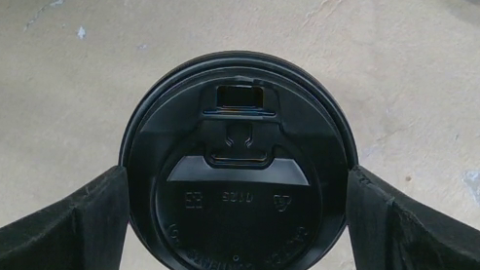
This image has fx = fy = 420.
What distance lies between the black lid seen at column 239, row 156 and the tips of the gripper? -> 9mm in a straight line.
